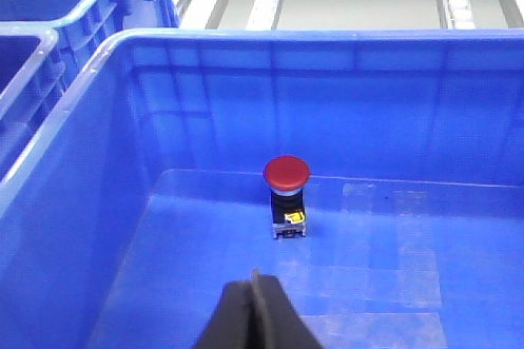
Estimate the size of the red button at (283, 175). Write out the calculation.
True size ≈ 3.5 cm
Edge pixels: (272, 187), (300, 159)
Apparent size = √((300 - 272)² + (187 - 159)²) = 40 px
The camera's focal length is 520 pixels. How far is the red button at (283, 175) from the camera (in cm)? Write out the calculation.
Distance = focal length × true size / apparent size = 520 × 3.5 / 40 = 45.5 cm
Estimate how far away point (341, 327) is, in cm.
41.4
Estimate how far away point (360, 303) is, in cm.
42.7
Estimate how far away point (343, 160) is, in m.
0.507
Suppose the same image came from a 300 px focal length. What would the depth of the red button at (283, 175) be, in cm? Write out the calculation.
Distance = focal length × true size / apparent size = 300 × 3.5 / 40 = 26.2 cm
